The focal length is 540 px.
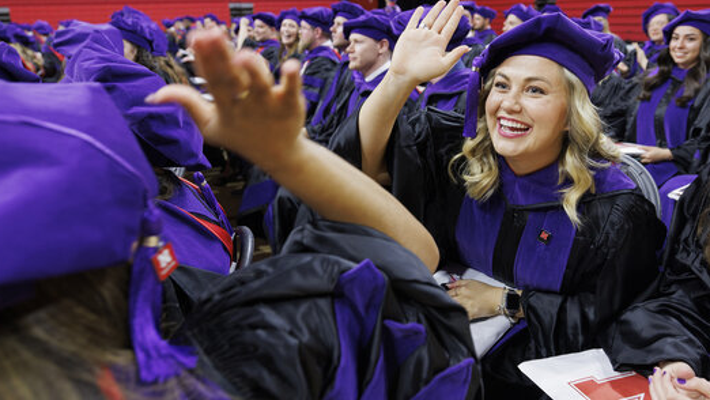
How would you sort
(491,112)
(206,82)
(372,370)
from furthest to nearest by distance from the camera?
(491,112)
(372,370)
(206,82)

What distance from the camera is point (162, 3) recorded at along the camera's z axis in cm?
2018

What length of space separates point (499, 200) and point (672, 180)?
189 cm

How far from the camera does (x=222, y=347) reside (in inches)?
32.6

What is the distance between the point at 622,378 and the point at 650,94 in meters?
4.09

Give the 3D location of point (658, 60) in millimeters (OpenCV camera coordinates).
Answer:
(2802, -1285, 4753)

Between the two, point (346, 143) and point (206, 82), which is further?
point (346, 143)

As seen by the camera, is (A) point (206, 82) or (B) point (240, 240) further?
(B) point (240, 240)

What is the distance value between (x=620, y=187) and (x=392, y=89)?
0.93 meters

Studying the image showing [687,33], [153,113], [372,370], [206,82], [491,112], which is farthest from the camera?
[687,33]

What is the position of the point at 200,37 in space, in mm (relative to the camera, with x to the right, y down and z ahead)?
(-182, -193, 664)

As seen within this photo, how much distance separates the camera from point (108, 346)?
710mm

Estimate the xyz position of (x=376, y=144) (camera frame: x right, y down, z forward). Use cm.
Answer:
(7, -19, 184)

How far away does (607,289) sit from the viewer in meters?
1.79

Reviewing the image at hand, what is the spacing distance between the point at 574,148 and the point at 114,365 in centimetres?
170

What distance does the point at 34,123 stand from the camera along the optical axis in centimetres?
61

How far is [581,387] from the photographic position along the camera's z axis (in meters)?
1.38

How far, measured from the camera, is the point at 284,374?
0.80 m

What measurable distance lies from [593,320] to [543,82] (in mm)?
854

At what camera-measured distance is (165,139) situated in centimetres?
172

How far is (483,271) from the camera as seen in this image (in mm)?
2088

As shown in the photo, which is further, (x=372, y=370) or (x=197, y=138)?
(x=197, y=138)

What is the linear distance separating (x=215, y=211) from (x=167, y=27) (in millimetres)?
13831
